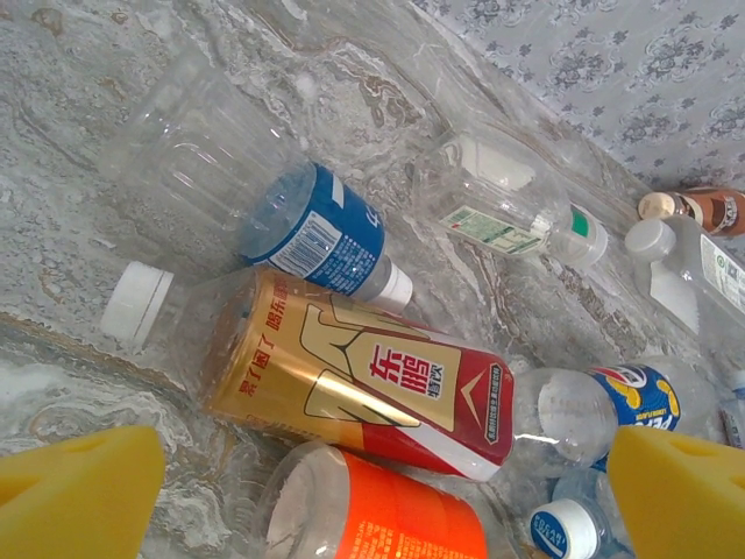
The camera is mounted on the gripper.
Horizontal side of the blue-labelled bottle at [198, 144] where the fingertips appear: right
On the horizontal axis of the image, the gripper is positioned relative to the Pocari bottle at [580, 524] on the left.
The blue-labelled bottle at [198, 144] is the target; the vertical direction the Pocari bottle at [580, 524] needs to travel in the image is up.
